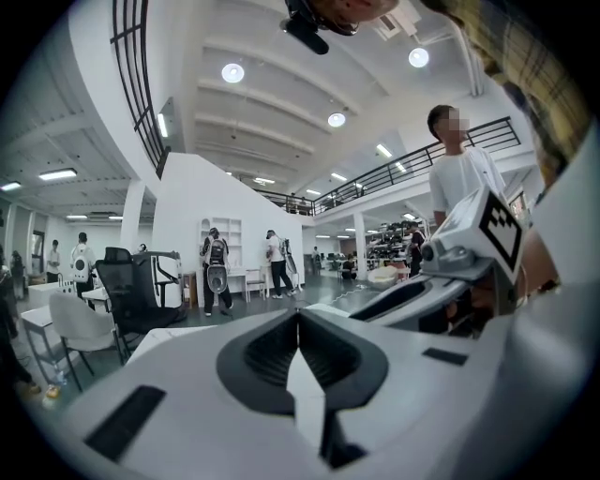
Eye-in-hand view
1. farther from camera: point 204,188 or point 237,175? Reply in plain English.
Out of point 204,188 and point 237,175, the one further from the camera is point 237,175.
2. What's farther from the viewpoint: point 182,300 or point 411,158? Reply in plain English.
Between point 182,300 and point 411,158, the object deeper in the scene is point 411,158.
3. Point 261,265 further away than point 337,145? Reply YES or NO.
NO.
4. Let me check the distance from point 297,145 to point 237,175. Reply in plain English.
The distance of point 297,145 from point 237,175 is about 3.4 m.
